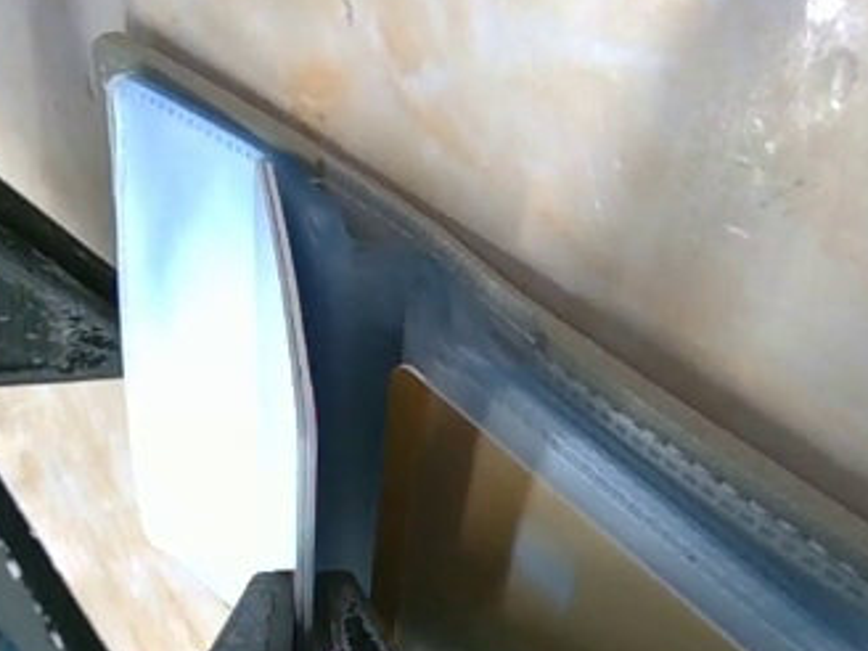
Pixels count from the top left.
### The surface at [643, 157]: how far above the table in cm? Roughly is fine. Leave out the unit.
0

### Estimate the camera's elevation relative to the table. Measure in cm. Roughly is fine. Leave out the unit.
8

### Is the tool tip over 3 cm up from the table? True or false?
false

